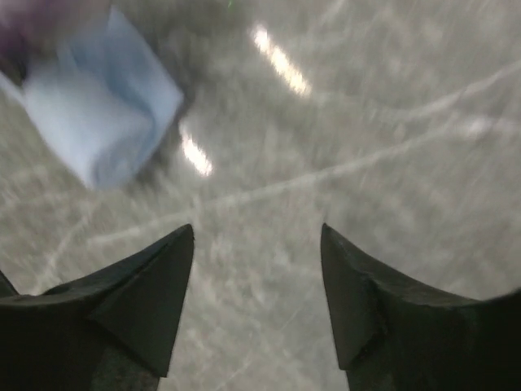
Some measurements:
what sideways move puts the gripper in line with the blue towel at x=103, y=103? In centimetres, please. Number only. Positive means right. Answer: -12.2
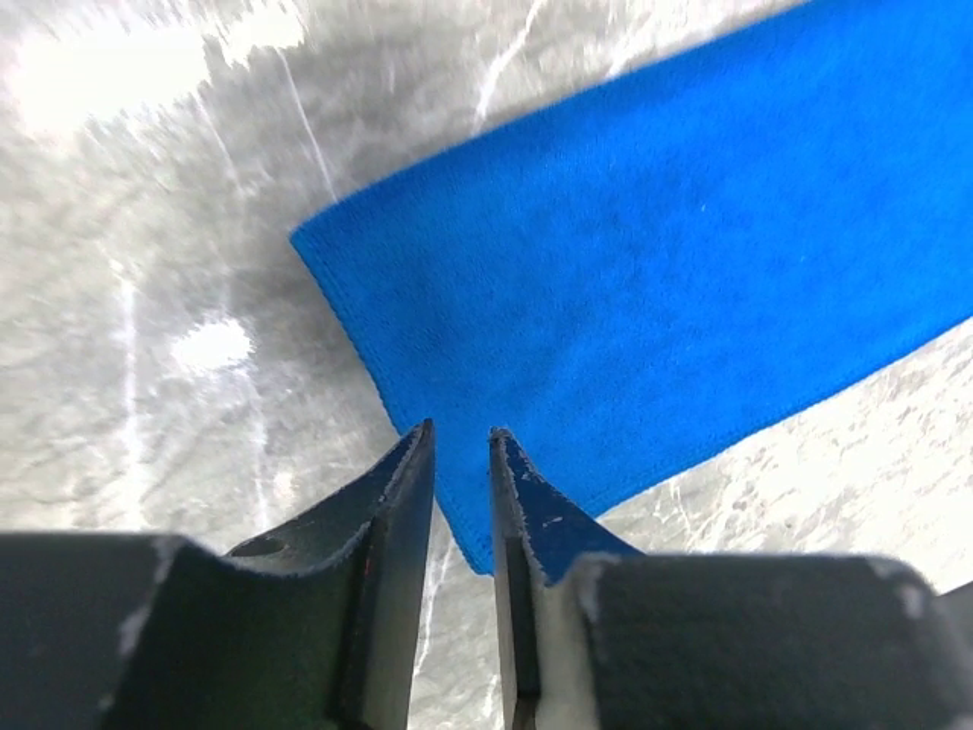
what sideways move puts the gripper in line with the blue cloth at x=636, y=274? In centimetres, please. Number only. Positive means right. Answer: +5.6
